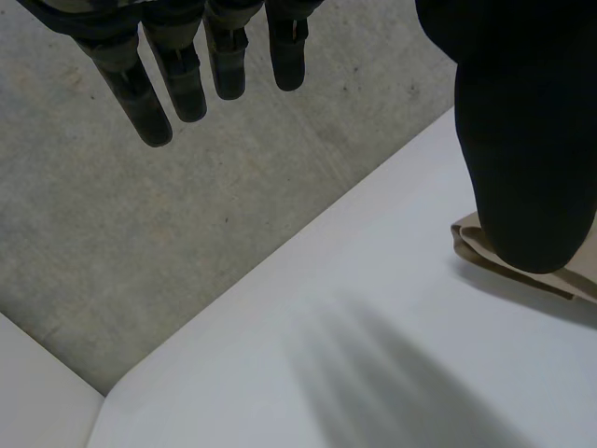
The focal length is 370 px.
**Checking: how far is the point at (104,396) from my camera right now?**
63.1 centimeters

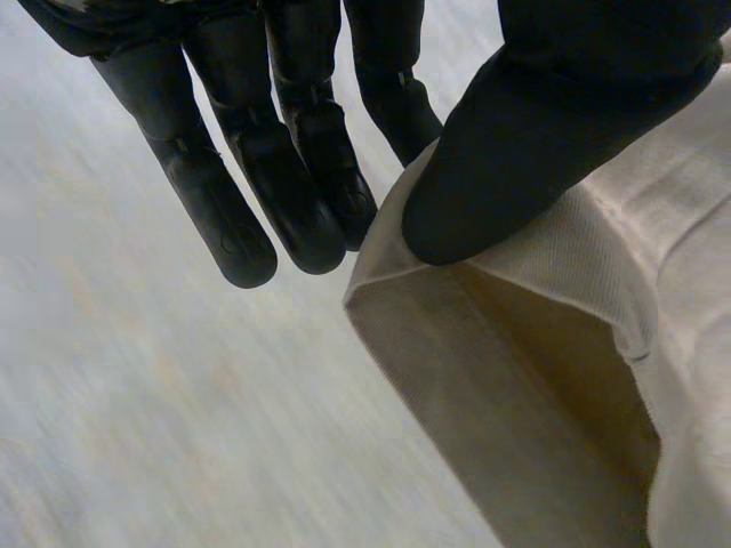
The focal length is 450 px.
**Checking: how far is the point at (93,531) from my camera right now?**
47.1 centimeters

